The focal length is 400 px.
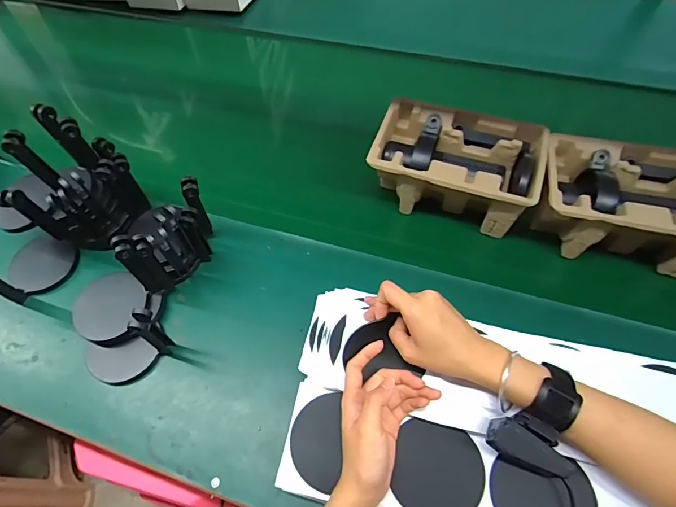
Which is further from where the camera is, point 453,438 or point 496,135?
point 496,135

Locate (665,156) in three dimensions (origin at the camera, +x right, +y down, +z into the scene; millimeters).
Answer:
(412, -122, 531)

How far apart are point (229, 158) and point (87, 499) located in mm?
1103

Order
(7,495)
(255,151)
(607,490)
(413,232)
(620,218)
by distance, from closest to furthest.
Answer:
(607,490) → (620,218) → (413,232) → (7,495) → (255,151)

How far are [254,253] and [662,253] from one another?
0.55 metres

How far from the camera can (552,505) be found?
1.270ft

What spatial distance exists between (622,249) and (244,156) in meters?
1.15

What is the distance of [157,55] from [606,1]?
1.19 metres

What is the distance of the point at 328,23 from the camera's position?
5.680 ft

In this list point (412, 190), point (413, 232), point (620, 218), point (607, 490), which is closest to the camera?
point (607, 490)

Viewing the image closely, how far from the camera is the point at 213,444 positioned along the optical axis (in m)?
0.47

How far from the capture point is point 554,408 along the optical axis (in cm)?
37.2

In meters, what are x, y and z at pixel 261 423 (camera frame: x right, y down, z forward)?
(-0.092, 0.203, 0.475)

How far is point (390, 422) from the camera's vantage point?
40.9 centimetres

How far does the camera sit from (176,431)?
18.83 inches

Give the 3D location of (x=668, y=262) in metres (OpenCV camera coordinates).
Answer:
(0.424, 0.011, 0.542)

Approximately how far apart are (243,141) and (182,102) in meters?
0.23

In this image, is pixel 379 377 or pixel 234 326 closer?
pixel 379 377

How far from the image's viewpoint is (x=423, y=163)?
1.826 feet

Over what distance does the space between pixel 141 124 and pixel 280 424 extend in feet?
4.17

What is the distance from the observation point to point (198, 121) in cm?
132.6

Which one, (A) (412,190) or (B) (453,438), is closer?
(B) (453,438)

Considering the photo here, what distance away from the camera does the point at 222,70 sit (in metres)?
1.06
